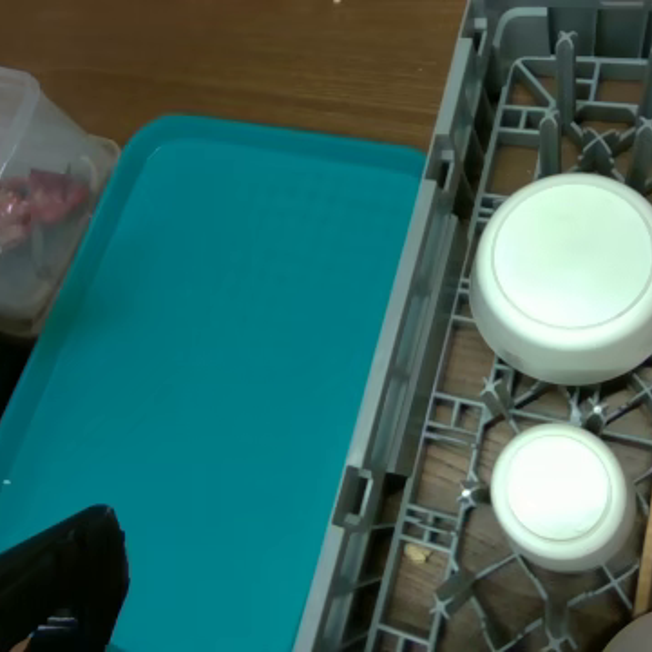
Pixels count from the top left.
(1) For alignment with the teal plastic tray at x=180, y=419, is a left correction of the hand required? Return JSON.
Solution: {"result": true}
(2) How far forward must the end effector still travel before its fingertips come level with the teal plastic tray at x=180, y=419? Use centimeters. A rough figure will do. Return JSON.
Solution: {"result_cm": 30}
